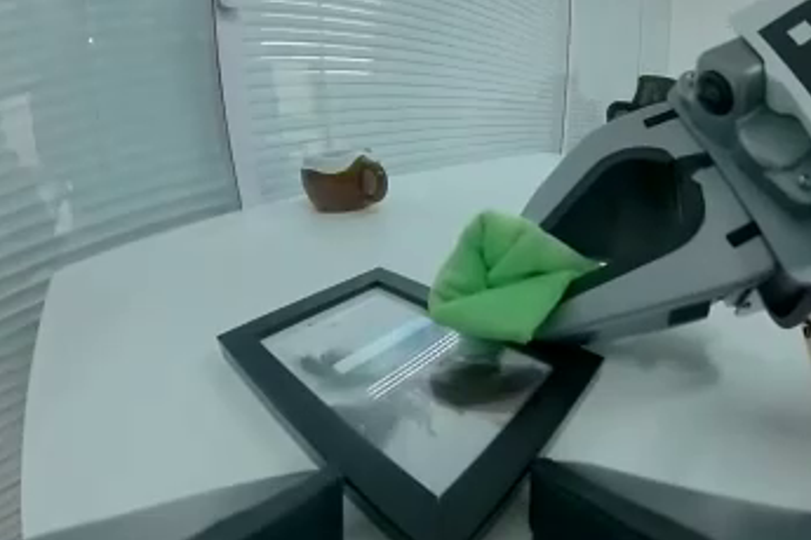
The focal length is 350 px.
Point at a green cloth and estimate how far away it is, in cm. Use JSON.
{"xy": [506, 278], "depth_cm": 14.0}
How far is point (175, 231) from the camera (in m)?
0.40
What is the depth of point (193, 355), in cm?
17.6
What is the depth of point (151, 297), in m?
0.24
